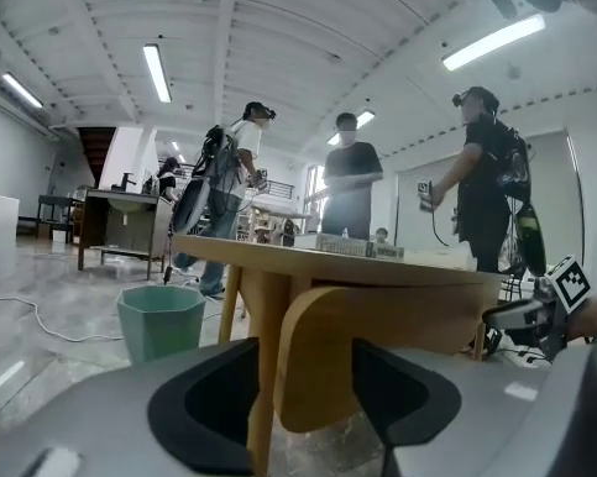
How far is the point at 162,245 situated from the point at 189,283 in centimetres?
56.2

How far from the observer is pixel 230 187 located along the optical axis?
133.1 cm

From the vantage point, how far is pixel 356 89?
2369 mm

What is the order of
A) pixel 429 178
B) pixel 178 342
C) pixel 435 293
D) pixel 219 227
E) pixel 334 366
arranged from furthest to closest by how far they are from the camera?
1. pixel 429 178
2. pixel 219 227
3. pixel 178 342
4. pixel 435 293
5. pixel 334 366

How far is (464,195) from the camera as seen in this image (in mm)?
753

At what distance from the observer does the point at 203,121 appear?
3.503 metres

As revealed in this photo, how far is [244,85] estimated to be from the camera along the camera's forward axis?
254.2cm

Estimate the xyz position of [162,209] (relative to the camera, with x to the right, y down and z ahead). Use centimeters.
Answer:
(-131.1, -29.4, 158.2)

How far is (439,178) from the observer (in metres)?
3.157

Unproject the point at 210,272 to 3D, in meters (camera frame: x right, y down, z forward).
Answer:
(-0.674, 0.255, 1.343)

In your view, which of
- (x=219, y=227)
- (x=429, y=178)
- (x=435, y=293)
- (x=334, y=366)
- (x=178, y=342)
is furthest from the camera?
(x=429, y=178)

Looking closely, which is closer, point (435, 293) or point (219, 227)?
point (435, 293)

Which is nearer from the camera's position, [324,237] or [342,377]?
[342,377]

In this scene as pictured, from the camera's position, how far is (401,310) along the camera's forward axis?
128 mm

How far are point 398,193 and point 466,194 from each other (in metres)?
3.806

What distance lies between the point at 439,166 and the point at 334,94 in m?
2.505

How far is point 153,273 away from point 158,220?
58.5cm

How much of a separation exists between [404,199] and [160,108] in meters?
5.682

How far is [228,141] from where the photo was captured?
1247 millimetres

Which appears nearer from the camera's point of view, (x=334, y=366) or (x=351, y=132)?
(x=334, y=366)

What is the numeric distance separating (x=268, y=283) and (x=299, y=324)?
6.7 cm

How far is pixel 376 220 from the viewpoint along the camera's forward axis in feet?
15.033

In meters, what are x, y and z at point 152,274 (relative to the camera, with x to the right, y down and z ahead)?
(-1.483, 0.350, 1.604)
